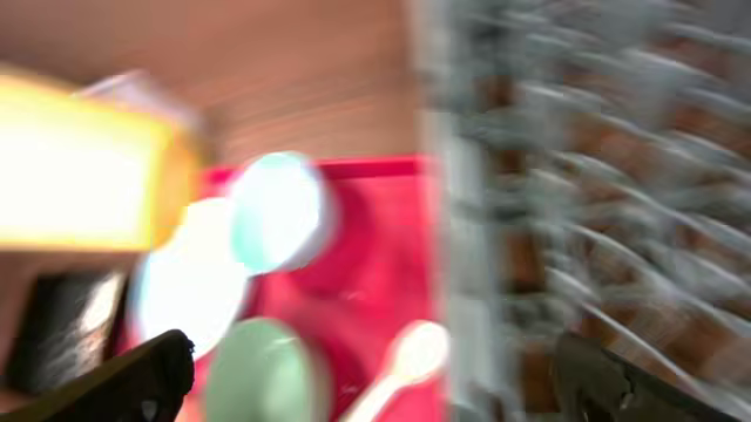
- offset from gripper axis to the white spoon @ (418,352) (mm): right: 34, down: 143
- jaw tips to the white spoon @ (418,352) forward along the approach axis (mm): 142
